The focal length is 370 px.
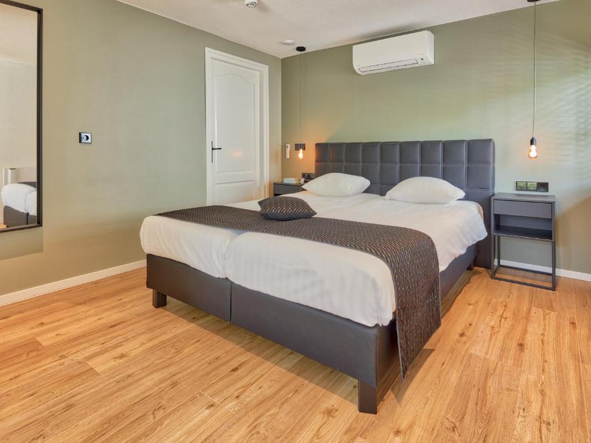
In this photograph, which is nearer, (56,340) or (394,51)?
(56,340)

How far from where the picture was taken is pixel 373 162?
4.12m

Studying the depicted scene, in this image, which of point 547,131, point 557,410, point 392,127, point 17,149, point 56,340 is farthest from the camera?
point 392,127

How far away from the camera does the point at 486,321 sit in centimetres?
247

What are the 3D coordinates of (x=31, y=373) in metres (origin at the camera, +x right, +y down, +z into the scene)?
(-1.35, 0.78, 1.87)

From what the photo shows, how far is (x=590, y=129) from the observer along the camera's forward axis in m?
3.09

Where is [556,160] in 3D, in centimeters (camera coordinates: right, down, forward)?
(229, -53, 327)

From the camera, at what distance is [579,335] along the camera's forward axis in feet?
7.45

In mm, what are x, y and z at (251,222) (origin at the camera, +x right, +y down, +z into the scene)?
(-278, 4, 2313)

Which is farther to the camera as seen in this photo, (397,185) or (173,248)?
(397,185)

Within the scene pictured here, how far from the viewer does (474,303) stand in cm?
277

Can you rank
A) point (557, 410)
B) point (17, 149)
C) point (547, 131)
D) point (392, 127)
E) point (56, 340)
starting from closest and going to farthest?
point (557, 410), point (56, 340), point (17, 149), point (547, 131), point (392, 127)

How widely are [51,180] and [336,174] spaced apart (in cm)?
264

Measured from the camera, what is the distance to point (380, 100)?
13.7 feet

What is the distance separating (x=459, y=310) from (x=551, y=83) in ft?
7.17

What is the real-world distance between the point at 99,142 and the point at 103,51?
0.78 m

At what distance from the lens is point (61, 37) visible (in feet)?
9.42

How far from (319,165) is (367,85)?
1.07 metres

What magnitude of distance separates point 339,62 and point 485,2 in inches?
66.1

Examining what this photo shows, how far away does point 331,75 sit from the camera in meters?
4.53

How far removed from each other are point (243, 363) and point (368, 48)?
11.2ft

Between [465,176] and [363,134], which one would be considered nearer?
[465,176]

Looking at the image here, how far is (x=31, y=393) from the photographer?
172 centimetres
